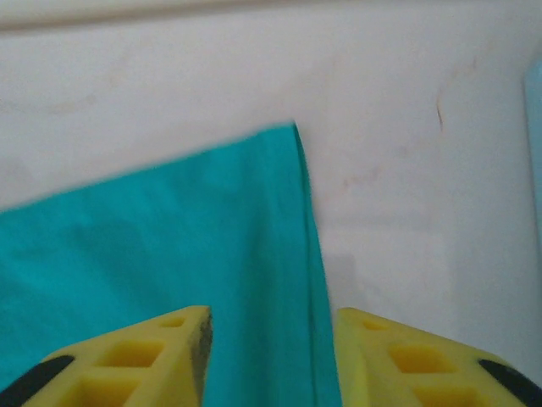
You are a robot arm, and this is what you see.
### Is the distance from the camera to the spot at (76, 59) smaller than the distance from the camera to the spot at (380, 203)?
no

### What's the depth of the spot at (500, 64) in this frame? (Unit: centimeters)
about 19.1 cm

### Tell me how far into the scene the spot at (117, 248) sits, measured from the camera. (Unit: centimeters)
about 20.6 cm

